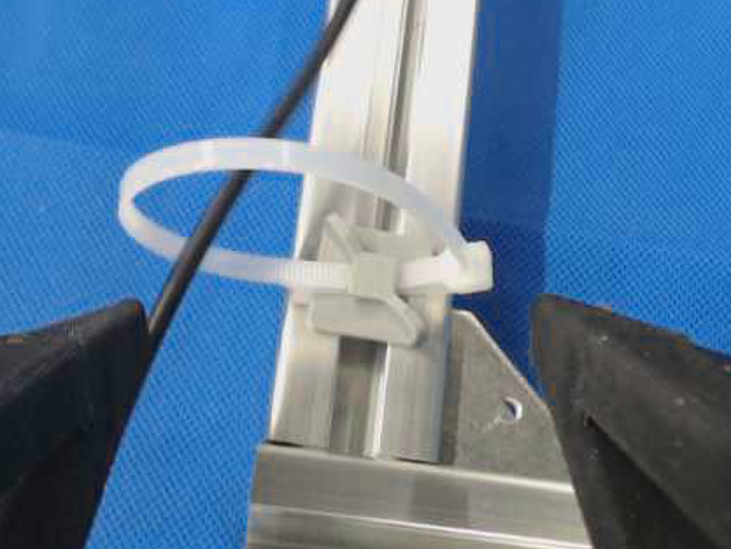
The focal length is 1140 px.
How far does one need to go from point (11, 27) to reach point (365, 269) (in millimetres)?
108

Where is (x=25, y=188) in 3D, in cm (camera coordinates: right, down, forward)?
(-7.0, -1.8, 23.2)

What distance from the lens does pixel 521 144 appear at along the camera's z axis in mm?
246

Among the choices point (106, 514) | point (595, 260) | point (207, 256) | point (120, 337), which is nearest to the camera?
point (120, 337)

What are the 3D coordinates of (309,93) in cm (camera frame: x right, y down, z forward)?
(-1.2, -3.8, 24.1)

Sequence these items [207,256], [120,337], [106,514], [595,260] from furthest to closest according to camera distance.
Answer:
1. [595,260]
2. [106,514]
3. [207,256]
4. [120,337]

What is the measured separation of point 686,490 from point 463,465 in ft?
0.302

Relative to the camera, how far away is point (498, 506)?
18.7 centimetres

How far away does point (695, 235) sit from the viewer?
0.240 metres

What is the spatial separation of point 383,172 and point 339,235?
0.124ft

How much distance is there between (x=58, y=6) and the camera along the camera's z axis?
249 millimetres

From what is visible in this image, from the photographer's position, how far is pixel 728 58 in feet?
0.846

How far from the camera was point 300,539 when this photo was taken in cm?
18.5

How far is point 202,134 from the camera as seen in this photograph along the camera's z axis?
240mm

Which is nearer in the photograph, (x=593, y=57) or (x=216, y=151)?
(x=216, y=151)

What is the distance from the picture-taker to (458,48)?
21.9 centimetres

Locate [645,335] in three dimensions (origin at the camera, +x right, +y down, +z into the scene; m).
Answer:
(0.031, 0.007, 0.125)

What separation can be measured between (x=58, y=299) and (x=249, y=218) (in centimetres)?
4.1

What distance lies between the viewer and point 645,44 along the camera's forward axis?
10.15 inches

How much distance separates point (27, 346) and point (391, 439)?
0.081 meters

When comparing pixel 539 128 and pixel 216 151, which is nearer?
pixel 216 151

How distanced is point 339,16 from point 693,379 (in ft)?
0.445
